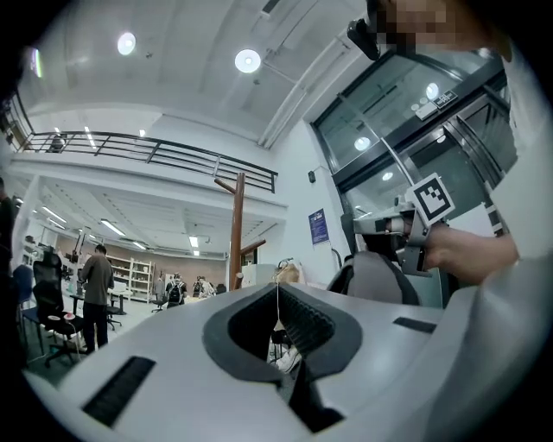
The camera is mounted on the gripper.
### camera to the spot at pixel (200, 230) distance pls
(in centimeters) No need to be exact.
Roughly 359 cm from the viewpoint.

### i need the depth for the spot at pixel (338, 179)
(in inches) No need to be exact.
The spot at pixel (338, 179) sits about 76 in away.

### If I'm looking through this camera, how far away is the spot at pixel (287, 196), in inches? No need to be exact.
105 in.

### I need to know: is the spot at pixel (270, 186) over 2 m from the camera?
Yes.

